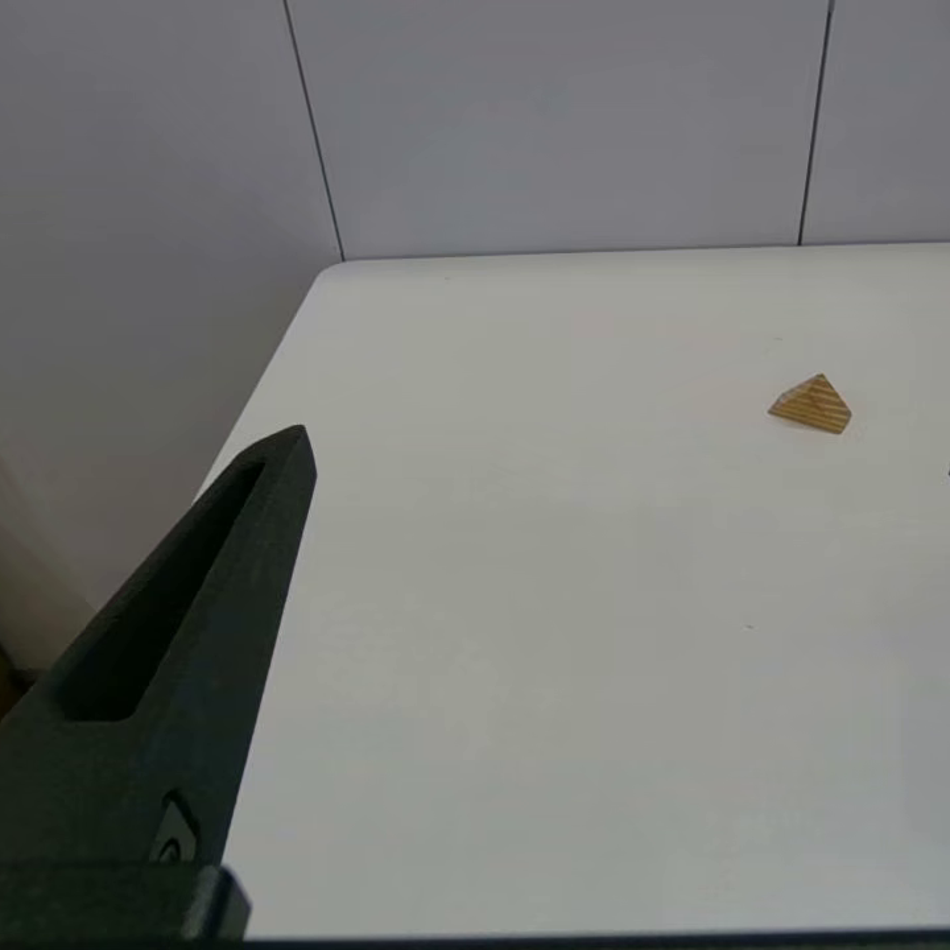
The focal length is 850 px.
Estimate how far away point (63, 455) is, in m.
0.869
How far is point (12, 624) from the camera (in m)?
1.050
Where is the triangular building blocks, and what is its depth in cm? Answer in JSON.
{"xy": [812, 403], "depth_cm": 55.0}
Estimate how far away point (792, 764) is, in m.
0.357
